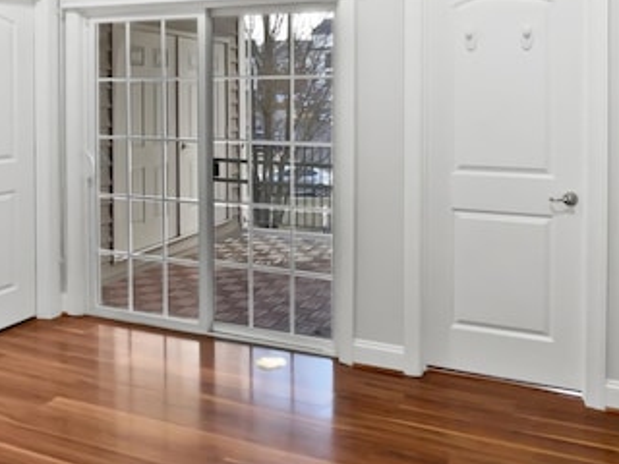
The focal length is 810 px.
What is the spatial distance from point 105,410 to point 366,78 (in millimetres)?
2038

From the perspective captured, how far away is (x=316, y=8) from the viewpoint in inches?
171

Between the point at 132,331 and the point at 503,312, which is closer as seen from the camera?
the point at 503,312

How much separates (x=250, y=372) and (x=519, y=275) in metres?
1.42

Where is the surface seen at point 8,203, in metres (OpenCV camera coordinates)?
(-1.76, -0.16, 4.84)

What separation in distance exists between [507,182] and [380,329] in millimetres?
980

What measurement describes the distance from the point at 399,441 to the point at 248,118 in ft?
7.19

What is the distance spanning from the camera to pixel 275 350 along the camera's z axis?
4.48 m

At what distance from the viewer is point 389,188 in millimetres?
4078

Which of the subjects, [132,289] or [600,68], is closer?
[600,68]

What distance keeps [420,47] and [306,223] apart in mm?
1114

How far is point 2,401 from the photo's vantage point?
3.65m

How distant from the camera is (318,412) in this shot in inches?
138

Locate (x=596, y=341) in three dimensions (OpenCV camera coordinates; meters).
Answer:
(1.29, 0.49, 3.58)

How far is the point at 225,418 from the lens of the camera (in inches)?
135

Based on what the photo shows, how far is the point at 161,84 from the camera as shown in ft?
16.2

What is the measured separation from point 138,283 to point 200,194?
2.50 feet

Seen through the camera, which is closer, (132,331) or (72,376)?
(72,376)

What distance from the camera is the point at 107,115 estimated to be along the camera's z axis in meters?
5.12

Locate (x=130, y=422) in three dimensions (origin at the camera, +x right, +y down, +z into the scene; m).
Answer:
(-0.75, 0.80, 3.38)

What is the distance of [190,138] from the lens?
16.0 feet
